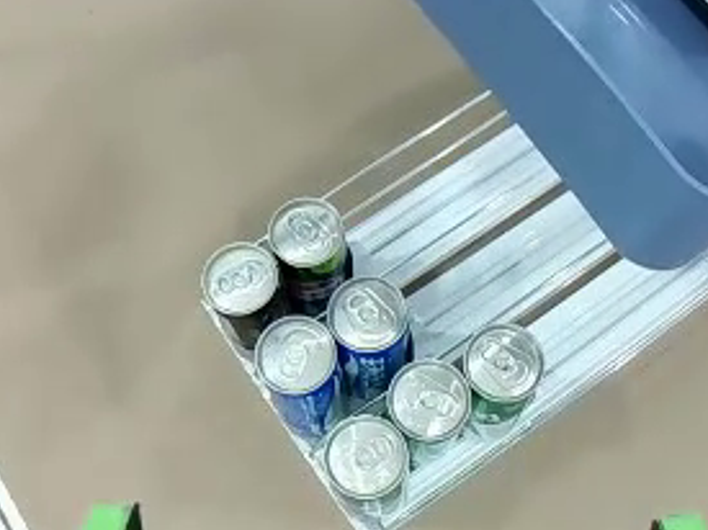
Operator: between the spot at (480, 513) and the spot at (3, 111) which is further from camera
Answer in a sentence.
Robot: The spot at (3, 111) is more distant.
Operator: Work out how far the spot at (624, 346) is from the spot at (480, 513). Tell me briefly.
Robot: Looks like 0.176 metres.
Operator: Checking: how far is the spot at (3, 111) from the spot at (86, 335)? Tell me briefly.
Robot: About 0.247 metres apart.
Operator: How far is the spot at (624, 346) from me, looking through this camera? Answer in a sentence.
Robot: The depth is 0.714 metres.
